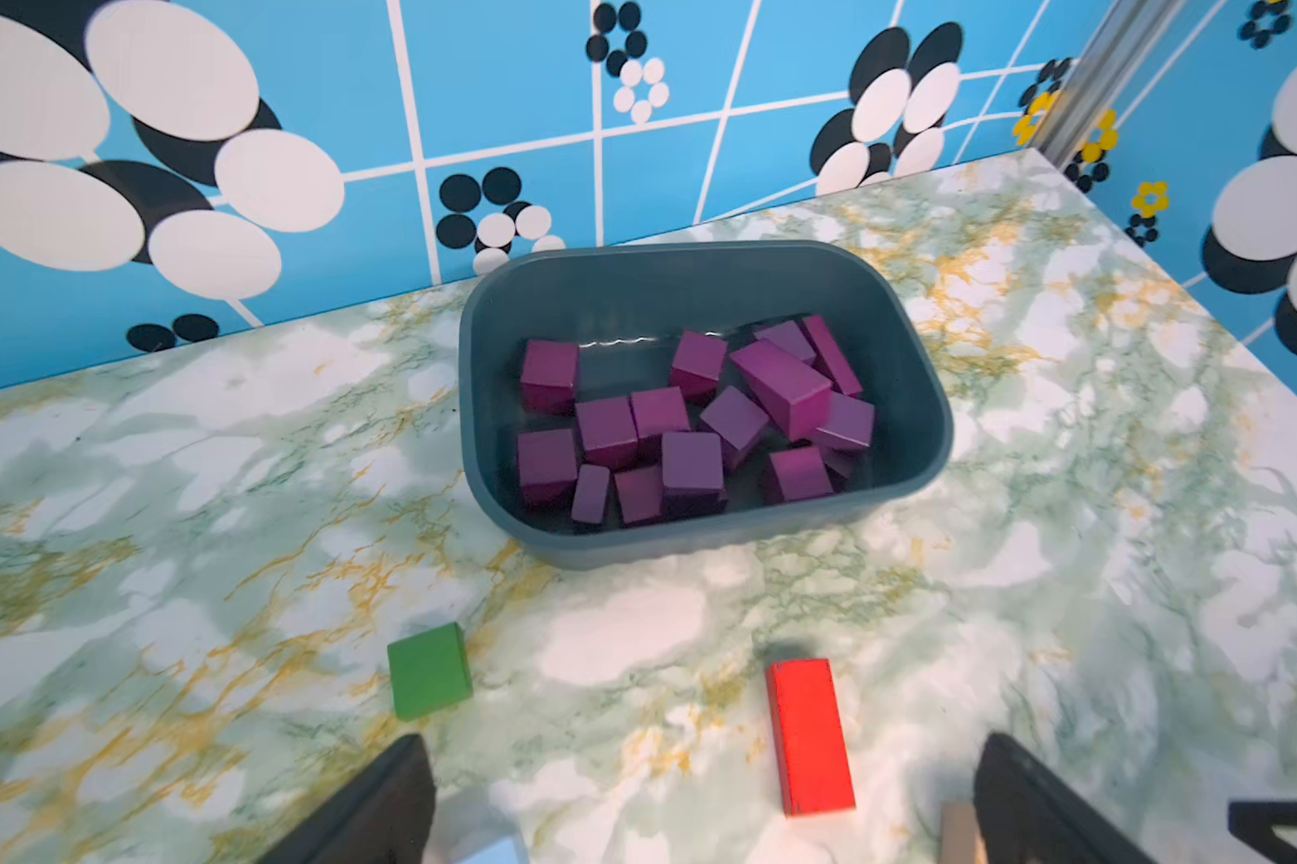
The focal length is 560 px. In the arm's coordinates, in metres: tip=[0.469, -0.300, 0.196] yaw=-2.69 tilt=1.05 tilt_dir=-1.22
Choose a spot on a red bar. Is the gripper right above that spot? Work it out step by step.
Red bar: at (812, 753)
Spot straight below the gripper: (626, 803)
Error right in the image: about 0.082 m
Error up in the image: about 0.019 m
Image right, in the arm's axes = (cos(yaw), sin(yaw)) = (cos(-2.69), sin(-2.69)) = (-0.900, -0.436)
Image up, in the arm's axes = (-sin(yaw), cos(yaw)) = (0.436, -0.900)
Move = error right * image right + error up * image up = 0.082 * (-0.900, -0.436) + 0.019 * (0.436, -0.900) = (-0.066, -0.053) m
New position = tip + move = (0.469, -0.300) + (-0.066, -0.053) = (0.403, -0.353) m
Length of the move = sqrt((-0.066)^2 + (-0.053)^2) = 0.085 m
Lined up (within 0.02 m)? 0.085 >= 0.02, so no
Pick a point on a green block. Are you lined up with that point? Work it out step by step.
Green block: at (430, 683)
Spot straight below the gripper: (626, 803)
Error right in the image: about -0.090 m
Error up in the image: about 0.042 m
Image right, in the arm's axes = (cos(yaw), sin(yaw)) = (cos(-2.69), sin(-2.69)) = (-0.900, -0.436)
Image up, in the arm's axes = (-sin(yaw), cos(yaw)) = (0.436, -0.900)
Move = error right * image right + error up * image up = -0.090 * (-0.900, -0.436) + 0.042 * (0.436, -0.900) = (0.099, 0.001) m
New position = tip + move = (0.469, -0.300) + (0.099, 0.001) = (0.568, -0.299) m
Length of the move = sqrt(0.099^2 + 0.001^2) = 0.099 m
Lined up (within 0.02 m)? 0.099 >= 0.02, so no
